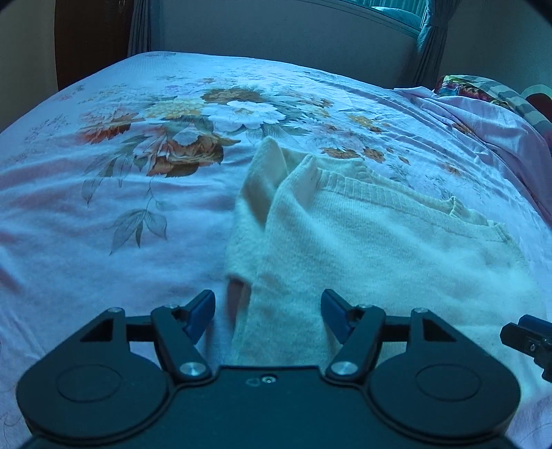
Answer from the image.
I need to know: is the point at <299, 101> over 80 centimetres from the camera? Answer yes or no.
No

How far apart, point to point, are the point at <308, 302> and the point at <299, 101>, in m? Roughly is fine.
About 0.45 metres

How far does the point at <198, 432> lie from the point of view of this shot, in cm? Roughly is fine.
About 4 centimetres

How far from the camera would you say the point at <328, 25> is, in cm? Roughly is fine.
About 123 centimetres

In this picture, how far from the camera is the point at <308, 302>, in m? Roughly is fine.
About 0.16 metres

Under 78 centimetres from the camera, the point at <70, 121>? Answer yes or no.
Yes

